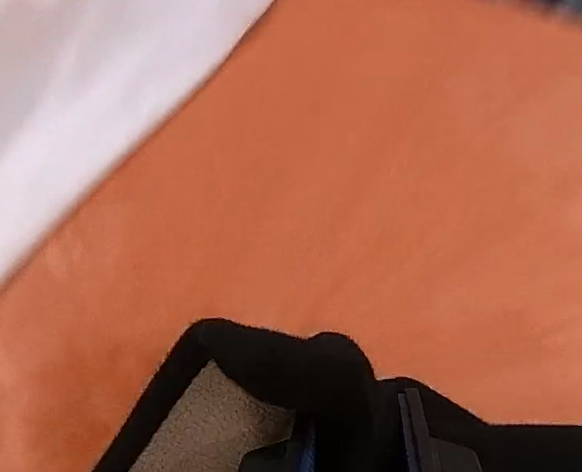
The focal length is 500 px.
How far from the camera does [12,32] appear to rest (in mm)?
299

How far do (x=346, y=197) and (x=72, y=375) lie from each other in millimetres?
215

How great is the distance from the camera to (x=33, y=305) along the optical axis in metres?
0.27

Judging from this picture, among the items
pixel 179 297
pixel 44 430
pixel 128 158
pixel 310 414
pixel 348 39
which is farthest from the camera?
pixel 348 39

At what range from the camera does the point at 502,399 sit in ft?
0.79

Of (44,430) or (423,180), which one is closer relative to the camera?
(44,430)

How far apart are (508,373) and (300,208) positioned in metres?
0.17

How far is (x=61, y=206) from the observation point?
1.066 feet

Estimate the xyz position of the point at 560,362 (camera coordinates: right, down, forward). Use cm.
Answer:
(15.6, 7.3, 25.7)

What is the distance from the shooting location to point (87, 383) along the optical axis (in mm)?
235

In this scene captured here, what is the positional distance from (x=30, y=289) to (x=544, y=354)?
30.9 cm

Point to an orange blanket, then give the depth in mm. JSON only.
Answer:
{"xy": [482, 192], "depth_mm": 371}

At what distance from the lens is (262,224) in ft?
1.07

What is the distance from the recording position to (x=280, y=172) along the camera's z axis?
0.37 metres

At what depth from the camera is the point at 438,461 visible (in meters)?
0.09

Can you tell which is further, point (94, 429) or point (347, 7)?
point (347, 7)

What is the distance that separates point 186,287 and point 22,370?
106 mm

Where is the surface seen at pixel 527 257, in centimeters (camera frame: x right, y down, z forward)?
(16.2, 1.3, 32.1)
